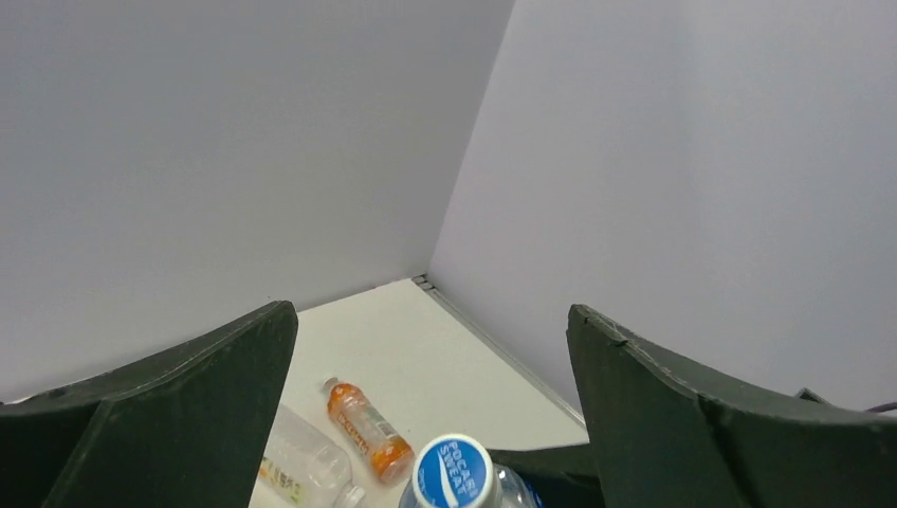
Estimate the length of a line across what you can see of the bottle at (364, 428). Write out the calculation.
Actual size ≈ 6.0 cm
Edge pixels: (351, 439), (381, 416)
Apparent size = sqrt((381 - 351)^2 + (439 - 416)^2) = 38 px
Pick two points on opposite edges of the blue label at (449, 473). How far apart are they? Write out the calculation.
Actual size ≈ 2.5 cm
Edge pixels: (416, 473), (486, 473)
Apparent size = 486 - 416 = 70 px
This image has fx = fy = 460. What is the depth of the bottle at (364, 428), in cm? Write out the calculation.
Distance = focal length * actual size / apparent size = 460 * 6.0 / 38 = 72.6 cm
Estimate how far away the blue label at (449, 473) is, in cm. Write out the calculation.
Distance = focal length * actual size / apparent size = 460 * 2.5 / 70 = 16.4 cm
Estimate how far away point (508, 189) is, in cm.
104.9
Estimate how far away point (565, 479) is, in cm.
18.4
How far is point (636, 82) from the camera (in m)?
0.82
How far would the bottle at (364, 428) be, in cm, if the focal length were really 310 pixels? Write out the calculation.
Distance = focal length * actual size / apparent size = 310 * 6.0 / 38 = 48.9 cm
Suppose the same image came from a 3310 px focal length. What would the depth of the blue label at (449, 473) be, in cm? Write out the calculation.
Distance = focal length * actual size / apparent size = 3310 * 2.5 / 70 = 118.2 cm
